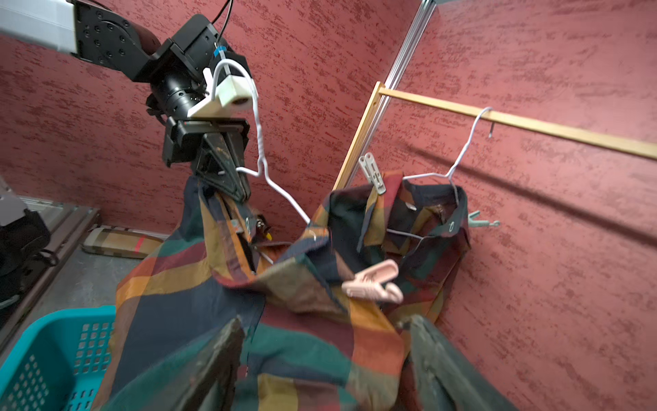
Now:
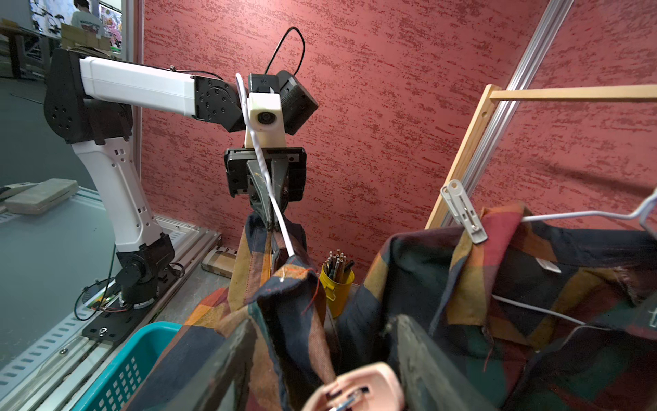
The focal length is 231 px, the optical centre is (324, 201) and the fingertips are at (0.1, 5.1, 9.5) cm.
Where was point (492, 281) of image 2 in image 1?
[388, 217]
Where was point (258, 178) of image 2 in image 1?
[221, 153]
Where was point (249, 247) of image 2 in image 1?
[213, 217]
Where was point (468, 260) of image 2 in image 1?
[376, 205]
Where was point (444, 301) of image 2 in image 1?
[364, 231]
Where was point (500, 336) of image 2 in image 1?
[388, 250]
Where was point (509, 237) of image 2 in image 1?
[397, 189]
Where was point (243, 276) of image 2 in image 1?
[218, 244]
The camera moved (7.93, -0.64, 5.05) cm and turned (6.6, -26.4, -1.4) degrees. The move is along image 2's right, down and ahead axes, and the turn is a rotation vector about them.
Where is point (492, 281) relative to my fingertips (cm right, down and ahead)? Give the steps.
In image 1: (388, 217)
Lens distortion: small
With the camera's turn undone = (388, 217) rotated by (-6.6, 26.4, 1.4) degrees = (533, 257)
Disparity in x = 533 - 492 = 41 px
Pixels from centre = 533 - 324 = 209 px
Depth = (focal length * move right - pixels from centre * move ahead) / disparity = (231 * 7.93 - 209 * 5.05) / 41 = (1831.83 - 1055.45) / 41 = 776.38 / 41 = 18.9 cm
Right of the camera ≈ 13.8 cm
Down from the camera ≈ 6.1 cm
From the fingertips = (right, down, depth) - fingertips = (13.8, 6.1, 18.9) - (0.1, 5.1, 9.5) = (13.7, 1.0, 9.4) cm
Between the fingers? no
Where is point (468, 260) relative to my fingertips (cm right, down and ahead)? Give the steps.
In image 1: (376, 205)
Lens distortion: small
With the camera's turn undone = (376, 205) rotated by (-6.6, 26.4, 1.4) degrees = (513, 240)
Disparity in x = 513 - 468 = 45 px
Pixels from centre = 513 - 324 = 189 px
Depth = (focal length * move right - pixels from centre * move ahead) / disparity = (231 * 7.93 - 189 * 5.05) / 45 = (1831.83 - 954.45) / 45 = 877.38 / 45 = 19.5 cm
Right of the camera ≈ 12.2 cm
Down from the camera ≈ 4.7 cm
From the fingertips = (right, down, depth) - fingertips = (12.2, 4.7, 19.5) - (0.1, 5.1, 9.5) = (12.1, -0.4, 10.0) cm
Between the fingers? no
